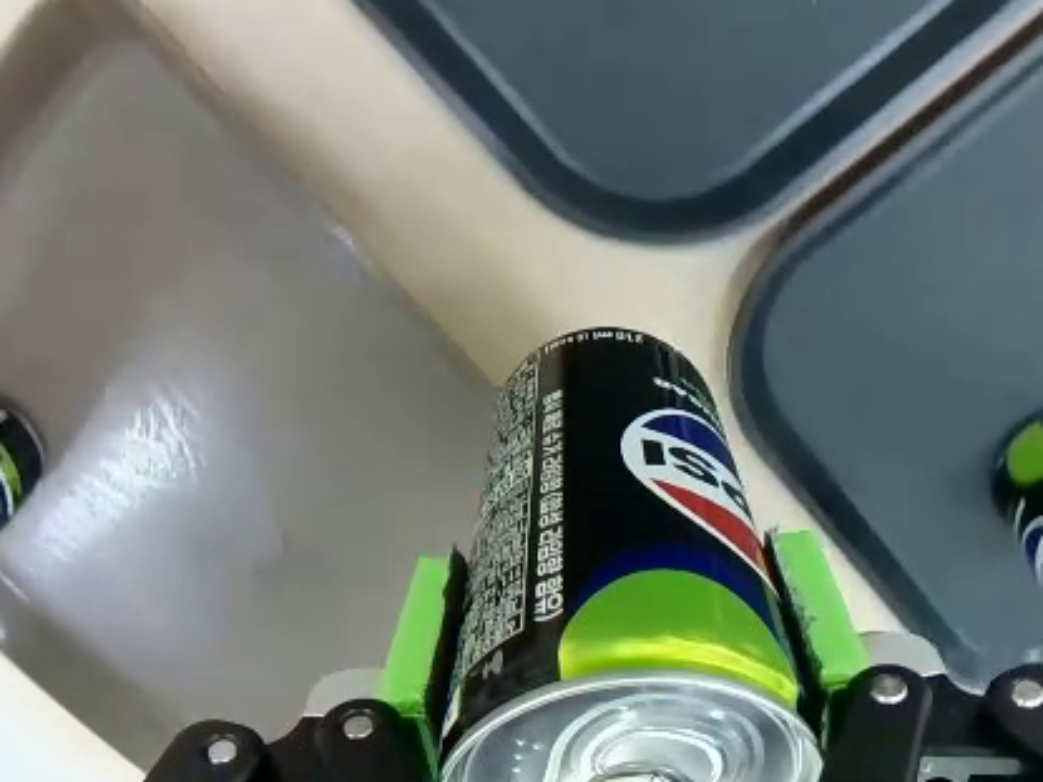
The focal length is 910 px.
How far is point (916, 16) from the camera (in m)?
0.26
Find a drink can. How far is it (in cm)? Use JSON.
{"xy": [629, 740], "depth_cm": 9.8}
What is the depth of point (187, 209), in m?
0.29
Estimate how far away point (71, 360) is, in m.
0.32
